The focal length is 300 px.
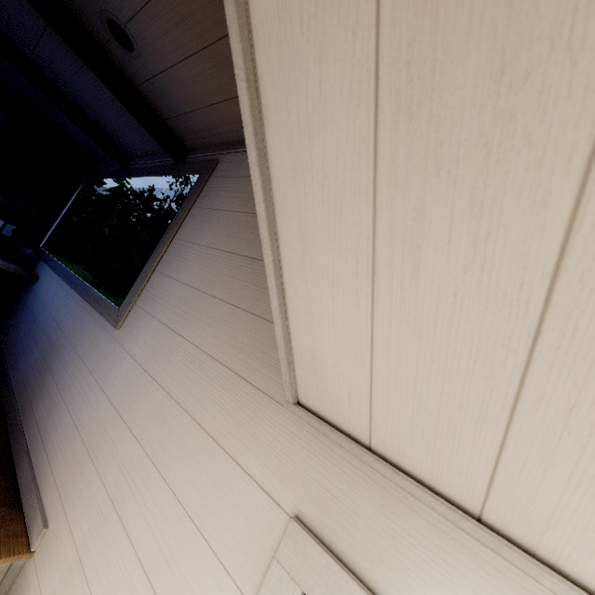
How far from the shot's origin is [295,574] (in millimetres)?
694

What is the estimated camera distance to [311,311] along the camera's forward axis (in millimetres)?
669

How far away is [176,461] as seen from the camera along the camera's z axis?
1.05 metres

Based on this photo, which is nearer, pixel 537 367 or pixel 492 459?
pixel 537 367

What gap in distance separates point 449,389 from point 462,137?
380 mm

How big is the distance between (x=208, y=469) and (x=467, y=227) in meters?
1.01

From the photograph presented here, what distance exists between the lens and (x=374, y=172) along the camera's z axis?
1.46 ft

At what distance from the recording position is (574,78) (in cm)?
28

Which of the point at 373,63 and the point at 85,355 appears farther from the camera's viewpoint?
the point at 85,355

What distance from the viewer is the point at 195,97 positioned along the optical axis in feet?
5.38

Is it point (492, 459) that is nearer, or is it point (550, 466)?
point (550, 466)

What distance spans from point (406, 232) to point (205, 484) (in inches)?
38.2

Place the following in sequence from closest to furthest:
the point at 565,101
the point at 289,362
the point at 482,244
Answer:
1. the point at 565,101
2. the point at 482,244
3. the point at 289,362

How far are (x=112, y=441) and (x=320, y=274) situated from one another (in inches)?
50.6

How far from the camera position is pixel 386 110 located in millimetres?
400

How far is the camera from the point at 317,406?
0.81 m

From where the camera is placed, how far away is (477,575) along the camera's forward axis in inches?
21.7

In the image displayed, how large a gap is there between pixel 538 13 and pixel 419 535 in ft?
2.73

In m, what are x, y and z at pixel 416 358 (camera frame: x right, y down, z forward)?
(0.21, 0.11, 0.52)

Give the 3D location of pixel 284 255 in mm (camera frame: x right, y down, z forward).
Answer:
(-28, -94, 658)

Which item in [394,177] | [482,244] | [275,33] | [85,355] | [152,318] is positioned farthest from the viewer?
[85,355]

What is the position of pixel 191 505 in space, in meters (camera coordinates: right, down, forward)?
(-0.34, 0.66, 0.95)

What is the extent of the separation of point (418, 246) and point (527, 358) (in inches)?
8.2
